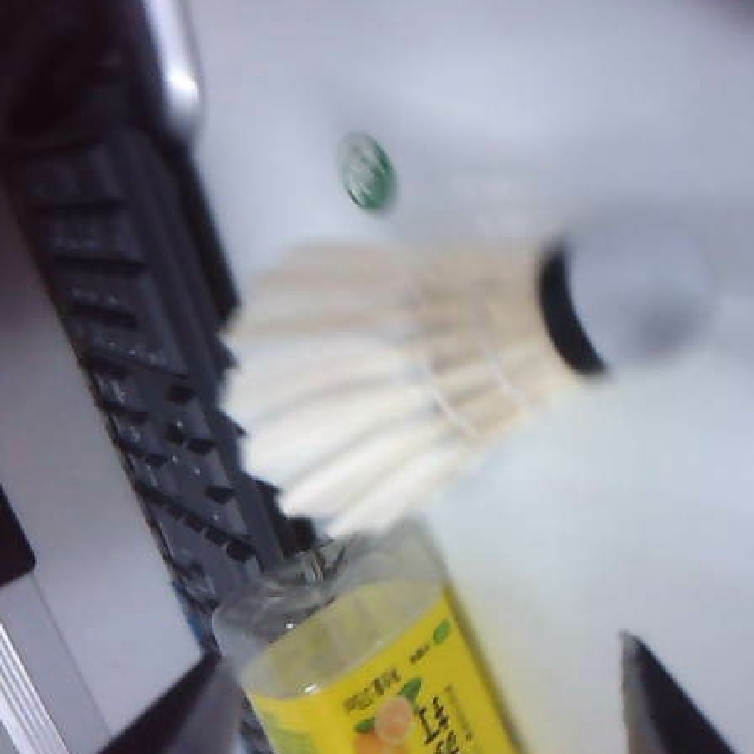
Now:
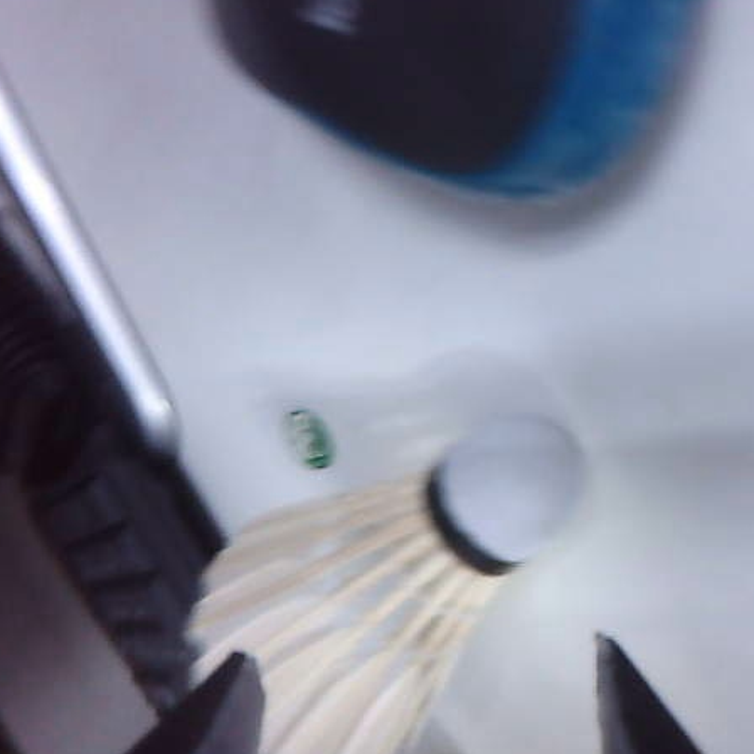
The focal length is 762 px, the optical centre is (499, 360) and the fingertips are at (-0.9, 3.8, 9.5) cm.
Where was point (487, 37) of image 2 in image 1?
out of view
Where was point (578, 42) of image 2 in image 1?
out of view
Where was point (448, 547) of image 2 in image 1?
[546, 333]
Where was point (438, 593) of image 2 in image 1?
[517, 375]
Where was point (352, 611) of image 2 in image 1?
[419, 368]
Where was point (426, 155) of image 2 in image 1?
out of view
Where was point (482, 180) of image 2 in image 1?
out of view
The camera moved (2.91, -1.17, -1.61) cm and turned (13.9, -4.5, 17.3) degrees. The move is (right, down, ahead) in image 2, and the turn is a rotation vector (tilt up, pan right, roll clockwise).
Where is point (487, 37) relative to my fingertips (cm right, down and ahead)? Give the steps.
In image 1: out of view, so can't triangulate
Estimated depth: about 8.2 cm
Right of the camera = (x - centre x) * depth / focal length = (487 - 499) * 8.2 / 762 = -0.1 cm
Down from the camera = (y - centre y) * depth / focal length = (37 - 360) * 8.2 / 762 = -3.5 cm
Offset = (right, down, depth) - fingertips = (-0.1, -3.5, 8.2) - (-0.9, 3.8, 9.5) = (0.8, -7.3, -1.3) cm
Between the fingers? no
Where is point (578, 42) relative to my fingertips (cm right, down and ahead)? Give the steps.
In image 1: out of view, so can't triangulate
Estimated depth: about 8.1 cm
Right of the camera = (x - centre x) * depth / focal length = (578 - 499) * 8.1 / 762 = 0.8 cm
Down from the camera = (y - centre y) * depth / focal length = (42 - 360) * 8.1 / 762 = -3.4 cm
Offset = (right, down, depth) - fingertips = (0.8, -3.4, 8.1) - (-0.9, 3.8, 9.5) = (1.7, -7.2, -1.4) cm
Between the fingers? no
